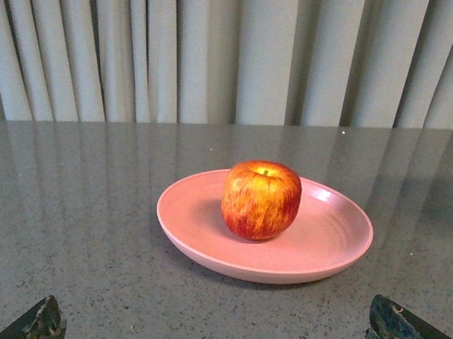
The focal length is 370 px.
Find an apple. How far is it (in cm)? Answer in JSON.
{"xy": [261, 201], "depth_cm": 30.3}
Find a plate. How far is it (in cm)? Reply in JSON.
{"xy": [328, 236], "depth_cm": 34.8}
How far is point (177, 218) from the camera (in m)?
0.36
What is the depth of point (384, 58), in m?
0.66
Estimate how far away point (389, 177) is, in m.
0.51
